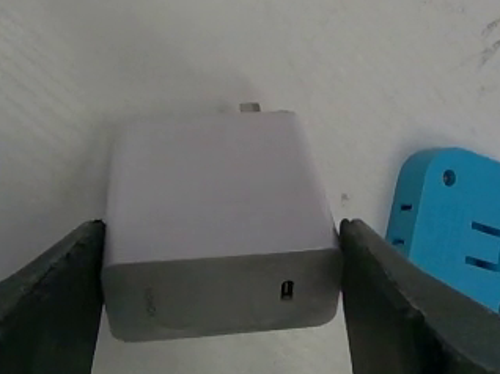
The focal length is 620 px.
If you extend the line from the blue adapter located at 461,219 through the white-grey plug adapter located at 220,247 beyond the white-grey plug adapter located at 220,247, does it keep heading left or right horizontally? Return JSON.
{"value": "left"}
Answer true or false: the white-grey plug adapter located at 220,247 is to the right of the blue adapter located at 461,219. Return JSON.
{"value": "false"}
Towing the white-grey plug adapter located at 220,247 and the blue adapter located at 461,219 away from the lens together, is the white-grey plug adapter located at 220,247 the trailing one? Return JSON.
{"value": "yes"}
